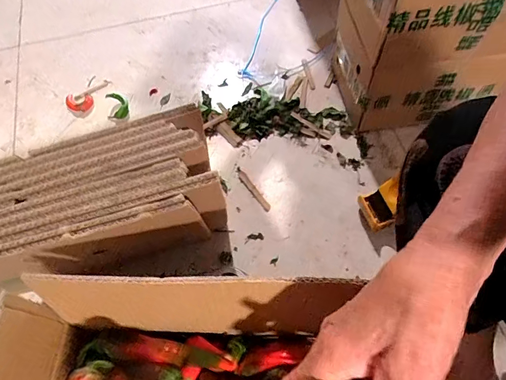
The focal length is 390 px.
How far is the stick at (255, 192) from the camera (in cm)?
73.0
